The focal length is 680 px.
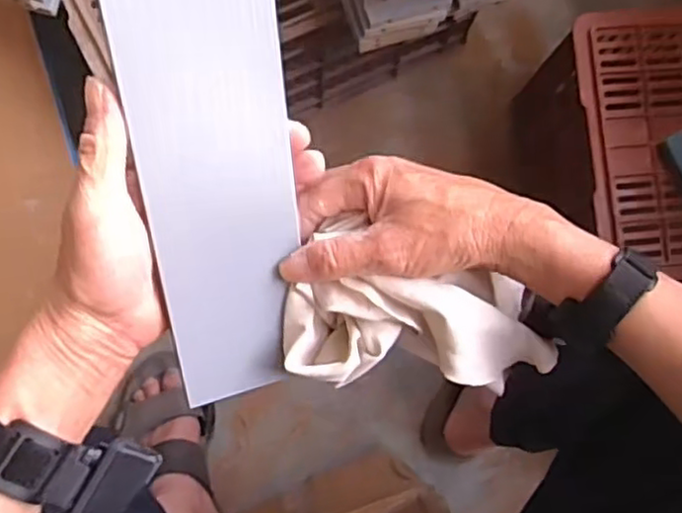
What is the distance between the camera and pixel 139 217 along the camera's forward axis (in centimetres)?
36.9

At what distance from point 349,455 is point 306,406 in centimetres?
8.4

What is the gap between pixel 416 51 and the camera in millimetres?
942

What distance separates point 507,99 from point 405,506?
598 millimetres

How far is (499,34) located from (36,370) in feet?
2.63

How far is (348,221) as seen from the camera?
41.3 centimetres

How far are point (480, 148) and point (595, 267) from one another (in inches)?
23.43

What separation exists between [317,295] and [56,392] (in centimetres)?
14.9

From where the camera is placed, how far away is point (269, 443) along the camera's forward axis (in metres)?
0.87

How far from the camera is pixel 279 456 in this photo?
2.839 ft

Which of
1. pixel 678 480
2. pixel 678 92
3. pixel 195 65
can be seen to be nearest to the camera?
pixel 195 65

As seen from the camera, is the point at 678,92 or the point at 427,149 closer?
the point at 678,92

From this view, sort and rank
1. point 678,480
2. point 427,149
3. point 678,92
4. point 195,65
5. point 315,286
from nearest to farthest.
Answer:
point 195,65 → point 315,286 → point 678,480 → point 678,92 → point 427,149

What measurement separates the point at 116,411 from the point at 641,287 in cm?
65.9

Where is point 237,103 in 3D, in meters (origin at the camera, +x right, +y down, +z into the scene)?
(-0.053, -0.079, 0.369)

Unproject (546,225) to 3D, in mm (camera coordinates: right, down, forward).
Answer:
(114, -17, 370)

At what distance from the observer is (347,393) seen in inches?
34.97

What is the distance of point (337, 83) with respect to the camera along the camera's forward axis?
3.050 feet

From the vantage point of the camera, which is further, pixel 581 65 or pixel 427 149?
pixel 427 149

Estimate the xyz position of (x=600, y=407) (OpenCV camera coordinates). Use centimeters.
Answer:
(20.9, 12.2, 52.3)

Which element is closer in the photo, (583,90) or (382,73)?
(583,90)

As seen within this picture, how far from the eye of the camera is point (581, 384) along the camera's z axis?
0.54m

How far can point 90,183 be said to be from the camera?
1.137 ft
